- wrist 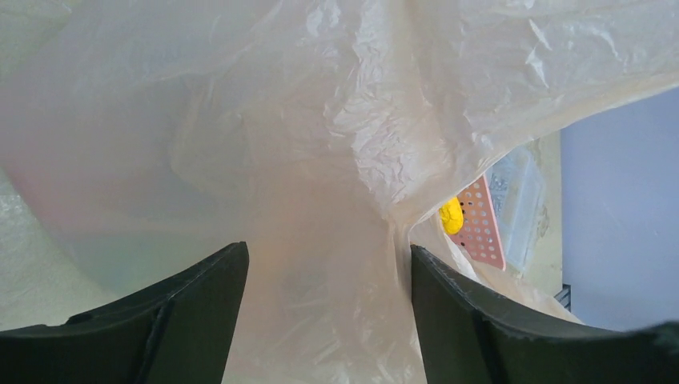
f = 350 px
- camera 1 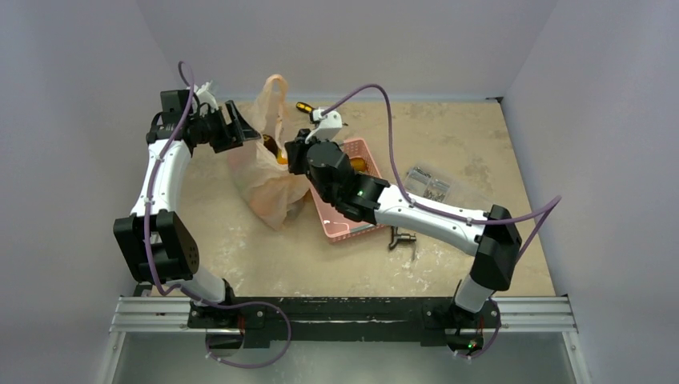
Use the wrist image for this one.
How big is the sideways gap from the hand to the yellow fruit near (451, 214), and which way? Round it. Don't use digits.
Right by sixteen centimetres
